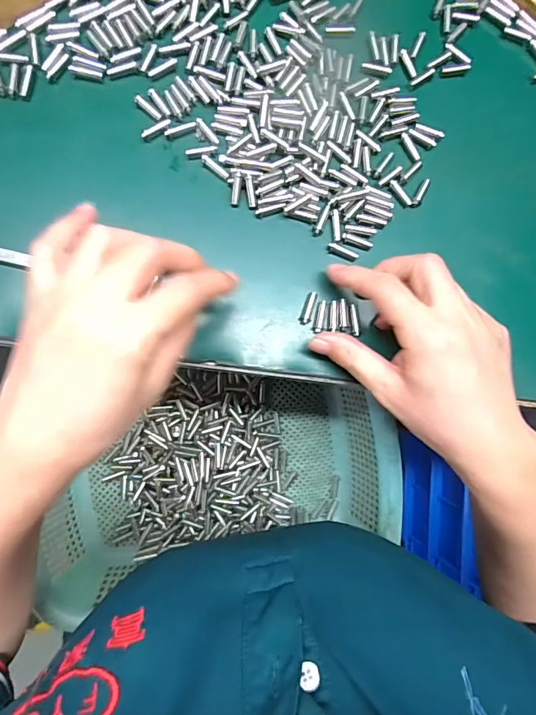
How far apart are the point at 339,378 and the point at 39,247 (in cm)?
18.9

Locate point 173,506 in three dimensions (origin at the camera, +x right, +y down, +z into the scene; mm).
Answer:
(-86, 135, 405)

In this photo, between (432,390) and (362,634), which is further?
(432,390)

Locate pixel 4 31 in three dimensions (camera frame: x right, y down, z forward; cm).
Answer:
(-16.8, -20.8, 28.4)

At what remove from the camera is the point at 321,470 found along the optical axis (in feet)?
1.396

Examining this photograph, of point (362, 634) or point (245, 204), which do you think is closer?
point (362, 634)

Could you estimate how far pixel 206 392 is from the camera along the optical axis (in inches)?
16.26

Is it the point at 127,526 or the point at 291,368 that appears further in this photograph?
the point at 127,526

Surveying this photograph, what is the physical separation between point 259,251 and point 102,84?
5.90 inches

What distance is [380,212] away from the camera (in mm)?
304

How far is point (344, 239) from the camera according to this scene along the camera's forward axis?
301 mm

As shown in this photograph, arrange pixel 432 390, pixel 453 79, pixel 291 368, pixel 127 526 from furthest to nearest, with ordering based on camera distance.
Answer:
pixel 127 526, pixel 453 79, pixel 291 368, pixel 432 390

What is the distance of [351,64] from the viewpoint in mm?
313

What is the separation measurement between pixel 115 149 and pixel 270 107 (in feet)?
0.352

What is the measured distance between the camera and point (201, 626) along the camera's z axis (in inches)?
8.27

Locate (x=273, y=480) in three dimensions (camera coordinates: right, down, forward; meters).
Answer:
(0.005, 0.116, 0.420)

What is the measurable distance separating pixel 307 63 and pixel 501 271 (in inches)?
7.77

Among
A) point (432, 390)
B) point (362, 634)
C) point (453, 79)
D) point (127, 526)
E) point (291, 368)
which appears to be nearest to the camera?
point (362, 634)

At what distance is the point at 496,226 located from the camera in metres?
0.314

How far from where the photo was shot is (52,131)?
291 millimetres

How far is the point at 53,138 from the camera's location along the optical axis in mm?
292

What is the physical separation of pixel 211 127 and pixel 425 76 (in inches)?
6.23

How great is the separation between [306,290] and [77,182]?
0.548ft
